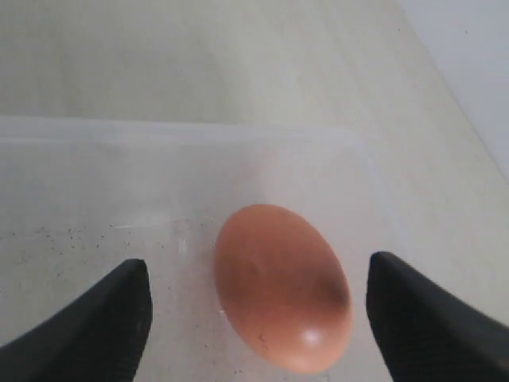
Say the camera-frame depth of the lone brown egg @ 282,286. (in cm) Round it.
approximately 12 cm
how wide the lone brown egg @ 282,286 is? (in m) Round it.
approximately 0.04 m
